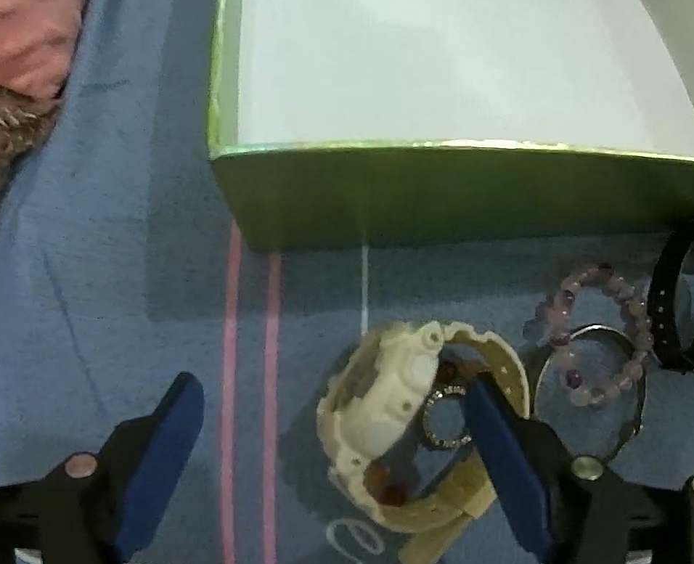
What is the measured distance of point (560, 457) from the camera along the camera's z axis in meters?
0.077

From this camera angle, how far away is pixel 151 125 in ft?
0.510

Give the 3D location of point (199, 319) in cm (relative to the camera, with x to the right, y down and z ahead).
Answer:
(-4.9, 1.3, 14.4)

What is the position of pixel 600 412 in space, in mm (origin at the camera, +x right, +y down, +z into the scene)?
(100, 52, 150)

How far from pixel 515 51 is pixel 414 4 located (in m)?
0.052

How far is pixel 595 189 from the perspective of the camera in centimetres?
11.2

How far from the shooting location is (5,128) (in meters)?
0.131

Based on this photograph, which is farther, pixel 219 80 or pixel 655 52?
pixel 655 52

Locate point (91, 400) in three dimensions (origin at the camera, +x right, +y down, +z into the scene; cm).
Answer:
(-8.9, 4.2, 13.4)

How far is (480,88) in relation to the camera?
6.74 inches

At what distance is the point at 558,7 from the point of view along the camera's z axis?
190 mm

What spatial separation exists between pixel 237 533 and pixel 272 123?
148mm

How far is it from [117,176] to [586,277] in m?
0.185

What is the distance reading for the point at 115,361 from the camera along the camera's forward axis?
13.8cm

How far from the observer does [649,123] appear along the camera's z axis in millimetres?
180

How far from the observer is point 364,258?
154mm

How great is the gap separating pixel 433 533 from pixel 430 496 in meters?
0.015

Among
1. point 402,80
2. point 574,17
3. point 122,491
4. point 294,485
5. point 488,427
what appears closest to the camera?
point 122,491

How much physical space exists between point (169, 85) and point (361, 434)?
0.150 metres

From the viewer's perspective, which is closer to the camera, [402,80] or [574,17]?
[402,80]

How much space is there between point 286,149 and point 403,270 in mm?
82

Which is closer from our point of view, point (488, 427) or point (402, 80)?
point (488, 427)

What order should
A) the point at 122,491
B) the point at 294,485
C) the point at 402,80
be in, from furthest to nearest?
the point at 402,80 > the point at 294,485 > the point at 122,491
